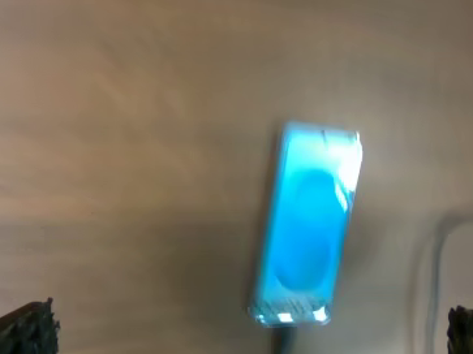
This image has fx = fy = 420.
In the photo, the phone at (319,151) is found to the right of the gripper.
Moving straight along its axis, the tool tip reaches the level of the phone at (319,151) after 21.1 cm.
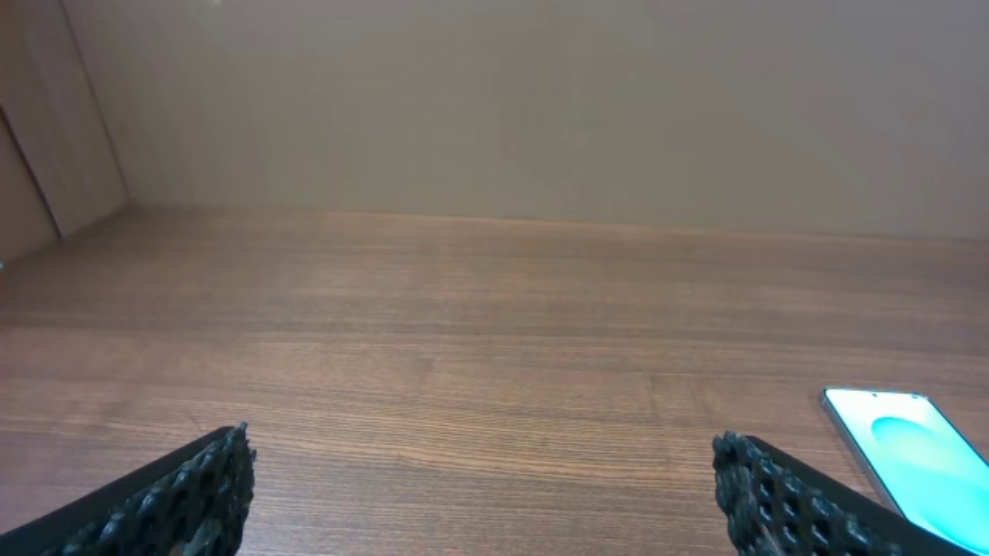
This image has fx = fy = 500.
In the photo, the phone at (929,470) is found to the right of the gripper.
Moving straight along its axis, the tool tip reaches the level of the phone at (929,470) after 14.7 cm.
